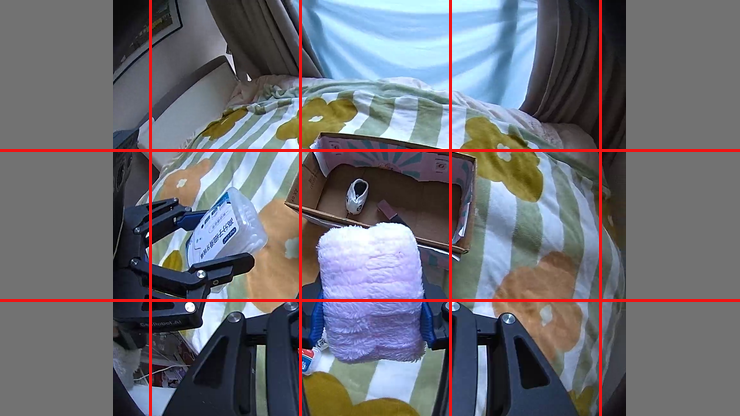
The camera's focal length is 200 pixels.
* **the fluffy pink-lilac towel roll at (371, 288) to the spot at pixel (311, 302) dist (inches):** 1.1
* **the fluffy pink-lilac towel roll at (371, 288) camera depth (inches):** 3.3
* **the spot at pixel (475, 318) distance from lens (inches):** 2.5
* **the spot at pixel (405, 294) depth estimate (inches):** 3.2
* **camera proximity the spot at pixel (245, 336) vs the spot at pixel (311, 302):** spot at pixel (245, 336)
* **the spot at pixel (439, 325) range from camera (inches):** 2.6
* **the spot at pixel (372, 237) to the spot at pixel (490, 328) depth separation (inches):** 1.5
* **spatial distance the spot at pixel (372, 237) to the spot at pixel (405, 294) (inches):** 1.3
